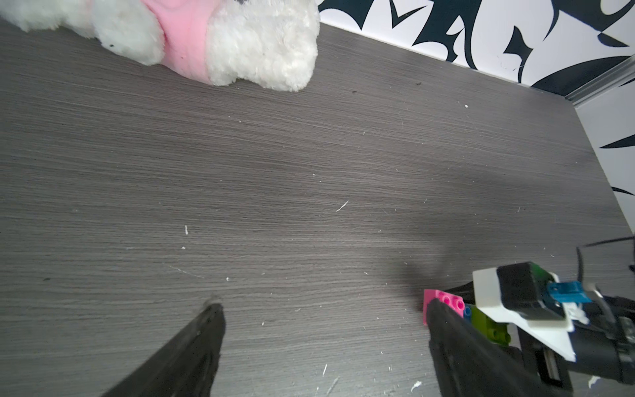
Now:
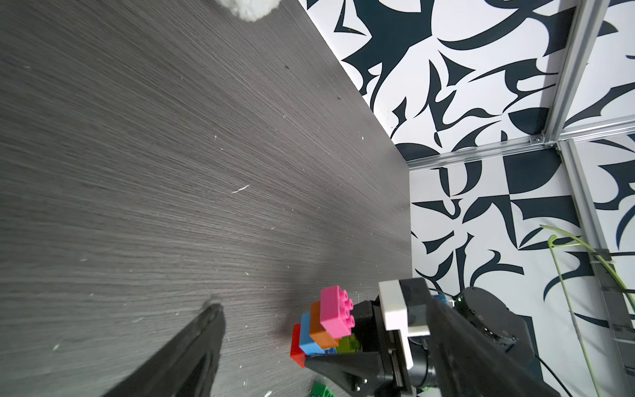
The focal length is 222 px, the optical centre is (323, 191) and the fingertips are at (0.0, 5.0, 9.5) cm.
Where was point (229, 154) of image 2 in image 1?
[326, 183]
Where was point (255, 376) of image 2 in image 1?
[399, 364]
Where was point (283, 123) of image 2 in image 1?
[364, 138]
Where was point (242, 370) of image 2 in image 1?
[383, 356]
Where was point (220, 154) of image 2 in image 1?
[320, 186]
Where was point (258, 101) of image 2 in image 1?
[337, 132]
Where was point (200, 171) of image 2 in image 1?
[310, 202]
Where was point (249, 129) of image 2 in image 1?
[337, 157]
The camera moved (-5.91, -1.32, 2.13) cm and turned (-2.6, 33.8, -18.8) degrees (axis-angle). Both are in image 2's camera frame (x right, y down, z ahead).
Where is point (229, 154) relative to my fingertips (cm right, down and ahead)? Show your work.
Same point in image 1: (326, 183)
Lens distortion: small
With the camera's turn undone = (326, 183) rotated by (2.6, -33.8, 18.8) degrees = (187, 147)
Parallax in x = 187 − 229 = -42 px
Pixels from centre = 187 − 323 = -136 px
Depth = (focal length × move right − pixels from centre × move ahead) ÷ parallax = (222 × (-5.91) − (-136) × 2.13) ÷ (-42) = (-1312.02 − (-289.68)) ÷ (-42) = -1022.34 ÷ (-42) = 24.3 cm
Right of the camera ≈ -10.3 cm
Down from the camera ≈ -3.8 cm
From the fingertips = (right, down, depth) − fingertips = (-10.3, -3.8, 24.3) − (0.0, 5.0, 9.5) = (-10.3, -8.8, 14.8) cm
Between the fingers? no
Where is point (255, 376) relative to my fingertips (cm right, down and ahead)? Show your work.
Same point in image 1: (399, 364)
Lens distortion: small, but non-square pixels can throw off triangulation
Depth ≈ 23.5 cm
Right of the camera ≈ -7.2 cm
Down from the camera ≈ 18.4 cm
From the fingertips = (right, down, depth) − fingertips = (-7.2, 18.4, 23.5) − (0.0, 5.0, 9.5) = (-7.2, 13.4, 14.0) cm
Between the fingers? no
